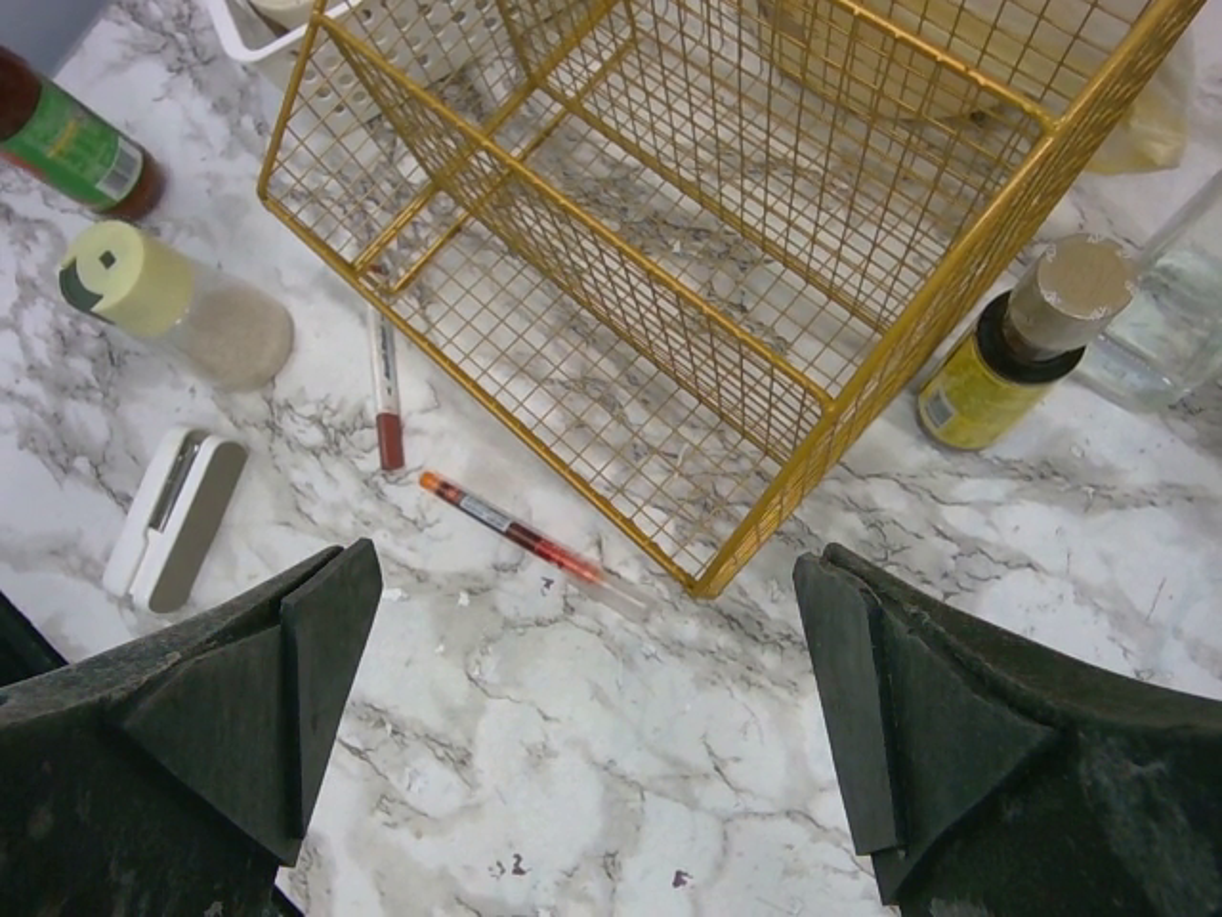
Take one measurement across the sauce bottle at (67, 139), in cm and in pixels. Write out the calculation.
True span: about 4.9 cm
Edge pixels: (40, 177), (89, 109)
Span in the image = sqrt((89 - 40)^2 + (177 - 109)^2) = 84 px
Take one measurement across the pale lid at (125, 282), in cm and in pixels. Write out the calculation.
True span: about 4.3 cm
Edge pixels: (107, 319), (148, 237)
Span in the image = sqrt((148 - 107)^2 + (319 - 237)^2) = 92 px
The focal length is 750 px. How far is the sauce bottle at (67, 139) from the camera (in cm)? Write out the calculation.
Distance from the camera = focal length * true span / span in the image = 750 * 4.9 / 84 = 43.8 cm
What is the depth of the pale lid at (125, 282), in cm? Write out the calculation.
Distance from the camera = focal length * true span / span in the image = 750 * 4.3 / 92 = 35.1 cm
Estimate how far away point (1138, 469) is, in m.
0.345
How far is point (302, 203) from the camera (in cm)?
46.6
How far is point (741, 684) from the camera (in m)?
0.360
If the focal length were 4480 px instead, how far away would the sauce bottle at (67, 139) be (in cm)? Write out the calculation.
Distance from the camera = focal length * true span / span in the image = 4480 * 4.9 / 84 = 261.3 cm
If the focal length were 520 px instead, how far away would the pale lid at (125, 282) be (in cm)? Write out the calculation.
Distance from the camera = focal length * true span / span in the image = 520 * 4.3 / 92 = 24.3 cm
